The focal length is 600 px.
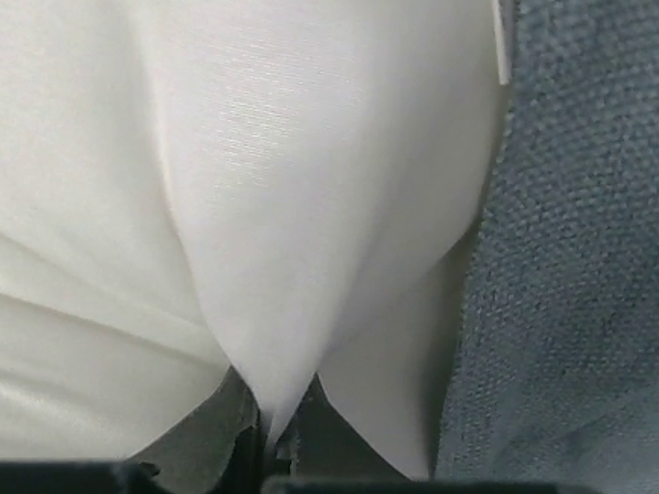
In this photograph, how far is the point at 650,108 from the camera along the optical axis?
0.119 meters

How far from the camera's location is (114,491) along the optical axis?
0.035 m

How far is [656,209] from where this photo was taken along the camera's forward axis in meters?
0.128

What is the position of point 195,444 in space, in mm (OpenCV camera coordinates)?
(-19, 29, 83)

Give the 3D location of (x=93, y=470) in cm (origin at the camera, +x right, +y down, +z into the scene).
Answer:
(-1.4, 1.3, 3.3)

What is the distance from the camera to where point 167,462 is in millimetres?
76

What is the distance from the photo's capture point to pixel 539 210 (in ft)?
0.416

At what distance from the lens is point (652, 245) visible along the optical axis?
0.435ft

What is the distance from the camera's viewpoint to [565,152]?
0.122 m

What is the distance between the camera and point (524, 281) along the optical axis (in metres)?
0.135

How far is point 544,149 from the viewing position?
12.1cm

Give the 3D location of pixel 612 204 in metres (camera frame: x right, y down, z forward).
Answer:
(0.059, -0.009, 0.127)
